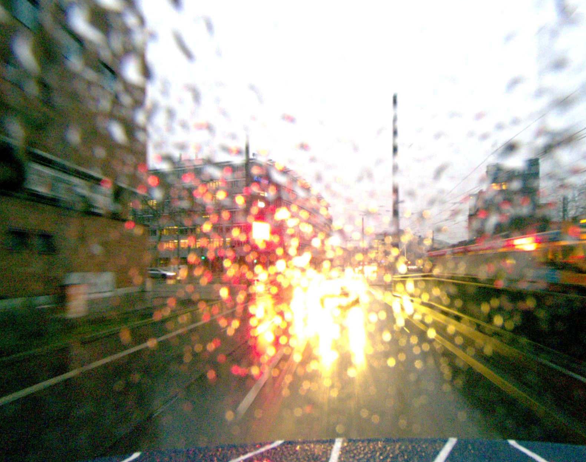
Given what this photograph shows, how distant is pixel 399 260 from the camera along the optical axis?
50.9 feet

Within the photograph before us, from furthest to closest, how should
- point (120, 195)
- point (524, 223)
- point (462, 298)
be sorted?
point (524, 223), point (120, 195), point (462, 298)

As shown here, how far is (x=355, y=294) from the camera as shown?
15601 millimetres

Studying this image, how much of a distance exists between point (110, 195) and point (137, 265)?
4613 mm

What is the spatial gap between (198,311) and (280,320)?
543cm

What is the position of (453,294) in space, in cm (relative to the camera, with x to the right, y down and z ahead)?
(362, 142, 700)

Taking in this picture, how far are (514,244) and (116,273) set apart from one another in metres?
22.5

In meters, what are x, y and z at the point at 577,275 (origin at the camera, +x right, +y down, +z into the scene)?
(11.43, 1.72, 11.89)

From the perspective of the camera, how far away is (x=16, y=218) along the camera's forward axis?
15.1 m

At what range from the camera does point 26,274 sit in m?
15.3

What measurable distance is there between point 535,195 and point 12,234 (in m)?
74.4

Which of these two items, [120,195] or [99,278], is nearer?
[99,278]

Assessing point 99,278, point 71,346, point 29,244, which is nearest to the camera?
point 71,346

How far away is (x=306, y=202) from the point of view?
85.8 ft

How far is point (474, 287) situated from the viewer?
5878 millimetres

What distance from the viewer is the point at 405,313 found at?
32.7 ft

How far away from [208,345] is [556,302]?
14.0m

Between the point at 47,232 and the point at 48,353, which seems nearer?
the point at 48,353

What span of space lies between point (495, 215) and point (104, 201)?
67141mm

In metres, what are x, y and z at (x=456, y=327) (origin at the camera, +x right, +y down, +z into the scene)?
(3.49, 2.03, 6.51)

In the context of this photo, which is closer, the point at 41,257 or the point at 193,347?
the point at 193,347

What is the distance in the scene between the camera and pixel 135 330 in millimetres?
10556

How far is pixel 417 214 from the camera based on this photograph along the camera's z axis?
26.2 meters
